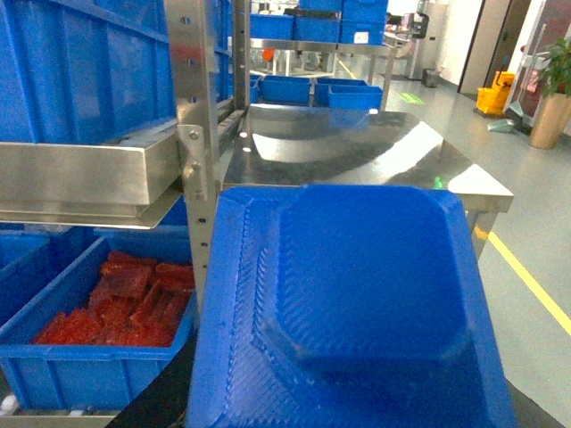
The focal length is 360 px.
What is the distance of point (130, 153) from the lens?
1.344ft

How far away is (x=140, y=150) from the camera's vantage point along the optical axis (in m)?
0.411

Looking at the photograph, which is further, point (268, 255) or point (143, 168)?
point (143, 168)

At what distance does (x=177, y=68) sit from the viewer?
48.5 cm

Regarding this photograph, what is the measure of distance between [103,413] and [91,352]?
0.151 m

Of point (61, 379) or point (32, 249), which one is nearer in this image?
point (61, 379)

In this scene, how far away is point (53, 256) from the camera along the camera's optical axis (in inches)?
41.46

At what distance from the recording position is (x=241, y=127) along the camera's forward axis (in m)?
0.958

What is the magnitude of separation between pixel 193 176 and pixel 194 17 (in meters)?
0.220

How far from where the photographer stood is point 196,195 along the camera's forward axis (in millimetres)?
584

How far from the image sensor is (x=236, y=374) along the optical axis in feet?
0.202

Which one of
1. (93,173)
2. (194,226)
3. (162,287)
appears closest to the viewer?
(93,173)

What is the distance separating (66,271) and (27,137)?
578 millimetres

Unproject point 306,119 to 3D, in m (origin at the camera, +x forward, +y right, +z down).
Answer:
(1.051, 0.036, -0.303)

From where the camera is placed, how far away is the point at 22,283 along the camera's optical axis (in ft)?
3.058

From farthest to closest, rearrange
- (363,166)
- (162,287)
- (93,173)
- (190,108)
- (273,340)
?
(162,287) > (363,166) > (190,108) > (93,173) > (273,340)

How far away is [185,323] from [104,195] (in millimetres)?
377

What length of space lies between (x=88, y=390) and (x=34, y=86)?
1.881 feet

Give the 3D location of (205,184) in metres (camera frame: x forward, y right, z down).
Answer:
(0.574, -0.140, -0.063)

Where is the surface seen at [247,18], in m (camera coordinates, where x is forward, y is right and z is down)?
(1.011, -0.130, -0.580)

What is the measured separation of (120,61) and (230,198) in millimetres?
565

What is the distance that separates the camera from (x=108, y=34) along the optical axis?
1.576 feet

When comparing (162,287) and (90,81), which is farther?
(162,287)
